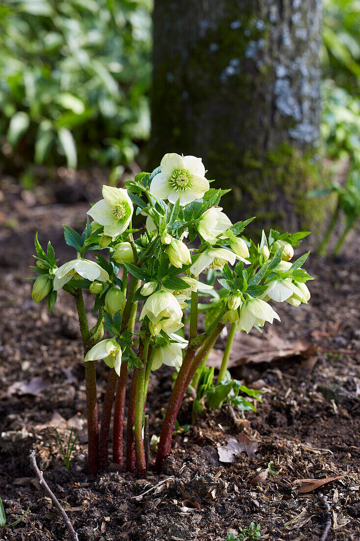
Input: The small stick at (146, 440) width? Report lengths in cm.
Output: Approximately 0.6 cm.
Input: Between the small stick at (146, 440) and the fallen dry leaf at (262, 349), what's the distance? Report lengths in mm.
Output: Approximately 254 mm.
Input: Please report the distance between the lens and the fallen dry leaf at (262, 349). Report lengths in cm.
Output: Approximately 93.3 cm.
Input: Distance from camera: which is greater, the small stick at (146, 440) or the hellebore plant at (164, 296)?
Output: The small stick.
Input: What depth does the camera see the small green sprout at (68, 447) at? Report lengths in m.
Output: Approximately 0.756 m.
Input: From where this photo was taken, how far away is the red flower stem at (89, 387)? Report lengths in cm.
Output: Approximately 71.8 cm.
